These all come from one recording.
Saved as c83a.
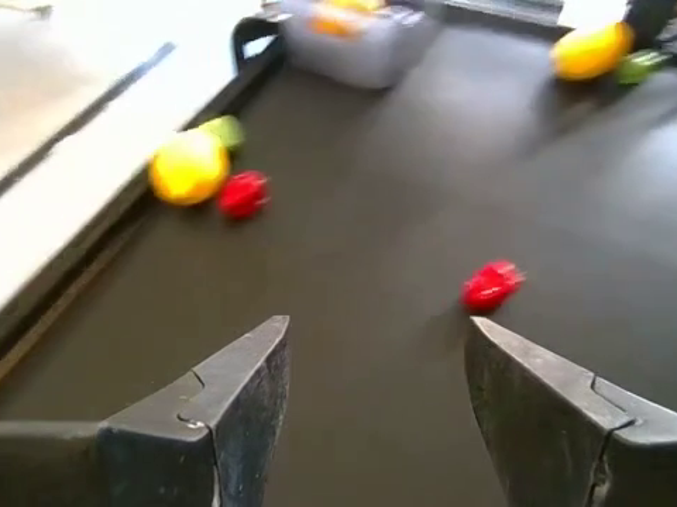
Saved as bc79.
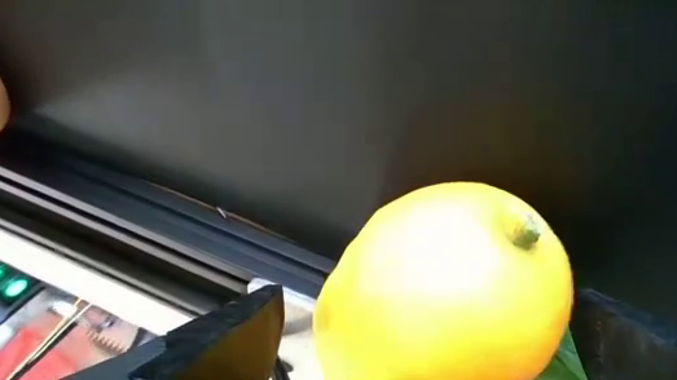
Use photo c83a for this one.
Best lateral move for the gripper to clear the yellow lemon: right.
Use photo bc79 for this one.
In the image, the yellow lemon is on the right.
